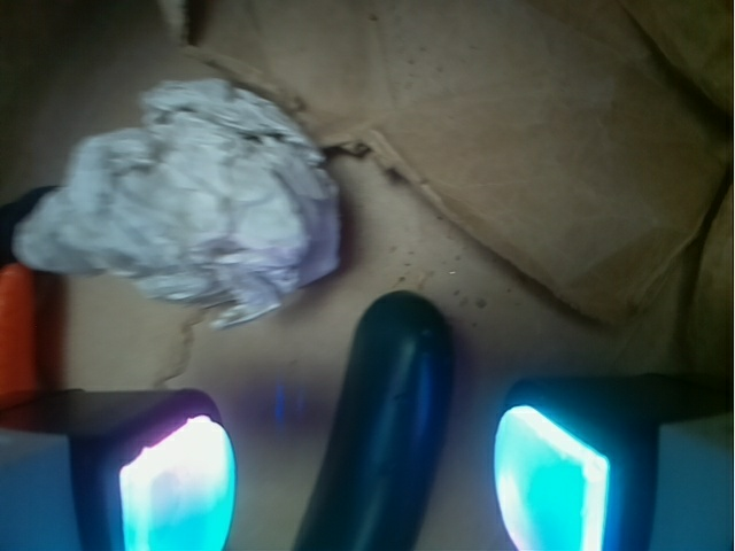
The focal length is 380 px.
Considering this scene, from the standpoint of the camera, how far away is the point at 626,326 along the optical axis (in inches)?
3.13

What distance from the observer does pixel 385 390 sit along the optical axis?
0.073m

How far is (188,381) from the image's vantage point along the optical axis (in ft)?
0.314

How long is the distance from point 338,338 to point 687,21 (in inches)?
4.00

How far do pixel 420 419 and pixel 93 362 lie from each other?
86 mm

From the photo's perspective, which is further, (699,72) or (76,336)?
(76,336)

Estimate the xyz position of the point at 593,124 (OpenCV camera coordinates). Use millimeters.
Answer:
(54, -35, 80)

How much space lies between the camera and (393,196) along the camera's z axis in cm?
9.0

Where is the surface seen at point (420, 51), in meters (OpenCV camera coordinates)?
(0.017, -0.055, 0.088)

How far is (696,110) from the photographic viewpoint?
75mm

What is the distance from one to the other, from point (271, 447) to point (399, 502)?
3.6cm

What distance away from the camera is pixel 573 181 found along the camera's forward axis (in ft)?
0.261

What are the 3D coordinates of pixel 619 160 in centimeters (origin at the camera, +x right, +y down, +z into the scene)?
(5.9, -2.6, 7.9)

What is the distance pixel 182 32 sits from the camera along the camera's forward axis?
7.8 centimetres

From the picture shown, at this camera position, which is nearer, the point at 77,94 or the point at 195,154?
the point at 195,154

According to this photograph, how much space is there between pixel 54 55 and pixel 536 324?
14.2 cm

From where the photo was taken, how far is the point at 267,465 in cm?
9.2

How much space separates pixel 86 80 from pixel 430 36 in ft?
0.299

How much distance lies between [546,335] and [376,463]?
46mm

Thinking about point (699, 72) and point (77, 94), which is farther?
point (77, 94)

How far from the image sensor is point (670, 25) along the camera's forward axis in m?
0.069
